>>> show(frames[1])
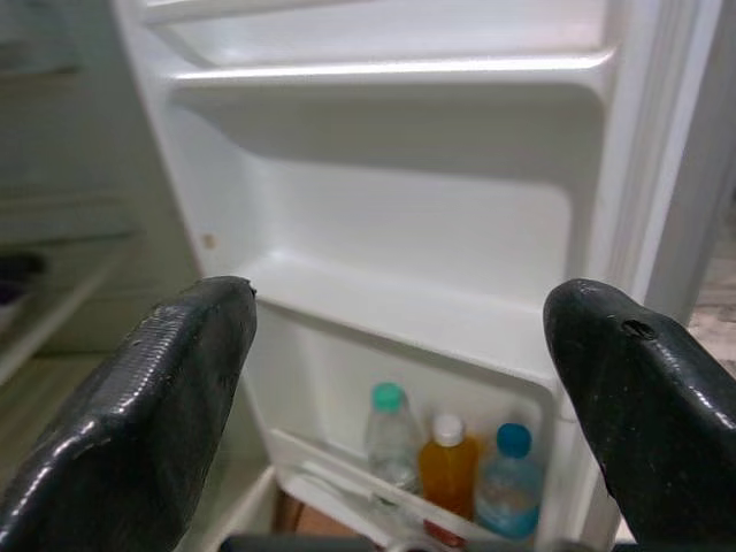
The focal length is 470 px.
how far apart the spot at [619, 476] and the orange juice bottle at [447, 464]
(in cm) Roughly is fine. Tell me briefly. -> Best guess: 44 cm.
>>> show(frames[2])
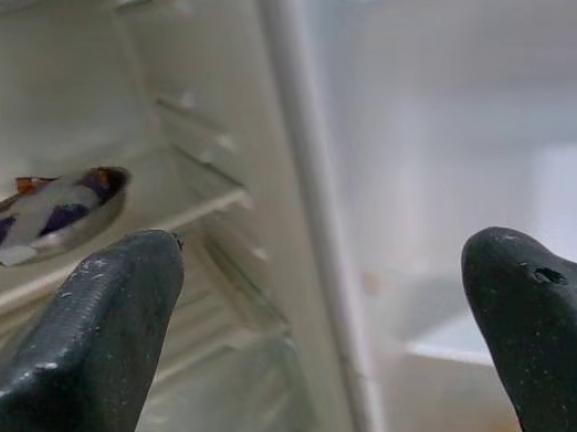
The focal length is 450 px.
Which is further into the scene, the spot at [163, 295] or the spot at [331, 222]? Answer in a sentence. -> That would be the spot at [331, 222].
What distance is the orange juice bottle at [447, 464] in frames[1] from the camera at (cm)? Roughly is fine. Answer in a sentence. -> I'd estimate 48 cm.
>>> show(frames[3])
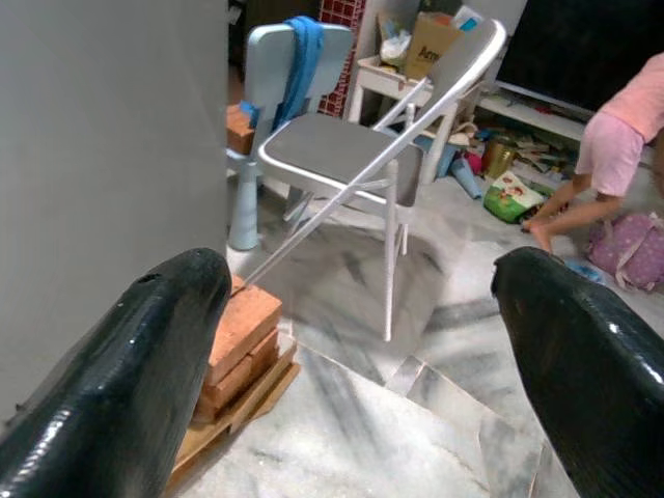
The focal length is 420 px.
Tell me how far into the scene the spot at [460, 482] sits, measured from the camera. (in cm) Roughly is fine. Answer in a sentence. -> That's 86 cm.
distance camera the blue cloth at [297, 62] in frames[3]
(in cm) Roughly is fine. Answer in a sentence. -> I'd say 106 cm.
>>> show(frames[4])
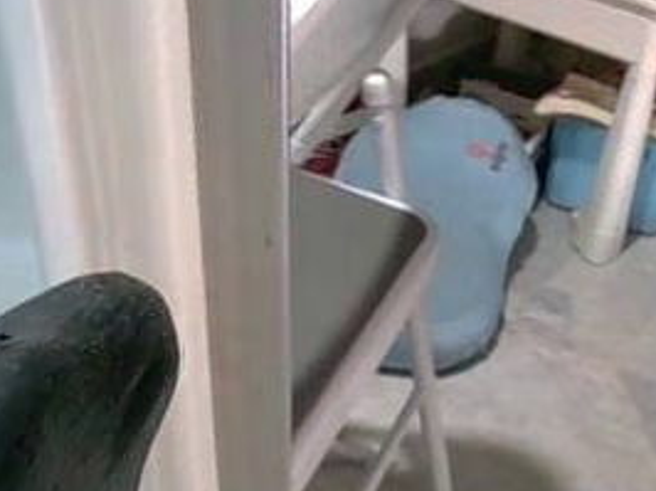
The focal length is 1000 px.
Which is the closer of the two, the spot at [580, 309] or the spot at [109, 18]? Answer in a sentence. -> The spot at [109, 18] is closer to the camera.
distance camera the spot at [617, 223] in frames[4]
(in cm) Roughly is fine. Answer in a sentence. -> The spot at [617, 223] in frames[4] sits about 141 cm away.
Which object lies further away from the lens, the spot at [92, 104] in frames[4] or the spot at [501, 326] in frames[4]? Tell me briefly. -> The spot at [501, 326] in frames[4], by depth.
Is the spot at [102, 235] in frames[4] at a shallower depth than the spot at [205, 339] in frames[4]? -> yes
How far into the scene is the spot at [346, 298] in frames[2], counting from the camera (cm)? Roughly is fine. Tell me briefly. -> About 28 cm from the camera.
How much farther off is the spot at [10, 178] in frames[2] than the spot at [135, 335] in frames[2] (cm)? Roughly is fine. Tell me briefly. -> Looks like 50 cm.
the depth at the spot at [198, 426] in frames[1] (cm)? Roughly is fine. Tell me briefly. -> About 7 cm from the camera.
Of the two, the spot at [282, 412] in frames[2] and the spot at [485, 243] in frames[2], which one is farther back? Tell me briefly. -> The spot at [282, 412] in frames[2], by depth.
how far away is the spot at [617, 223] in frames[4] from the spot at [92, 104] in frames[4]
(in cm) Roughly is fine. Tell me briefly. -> Around 125 cm, point to point.
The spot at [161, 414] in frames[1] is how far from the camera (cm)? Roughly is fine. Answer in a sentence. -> That's 6 cm.
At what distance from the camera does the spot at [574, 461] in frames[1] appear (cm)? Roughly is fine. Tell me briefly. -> About 37 cm from the camera.
